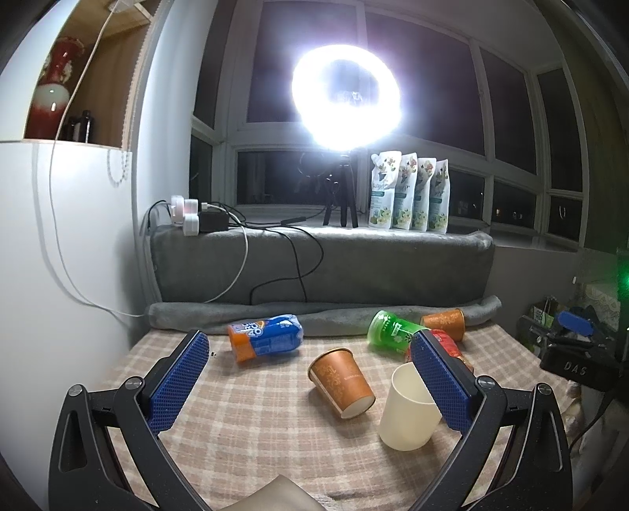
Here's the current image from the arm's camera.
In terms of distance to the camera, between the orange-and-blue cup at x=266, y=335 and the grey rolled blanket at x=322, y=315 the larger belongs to the grey rolled blanket.
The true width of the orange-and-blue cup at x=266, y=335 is 6.2 cm.
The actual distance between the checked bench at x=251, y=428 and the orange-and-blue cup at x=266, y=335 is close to 15.8 cm.
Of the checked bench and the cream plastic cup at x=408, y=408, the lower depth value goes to the cream plastic cup.
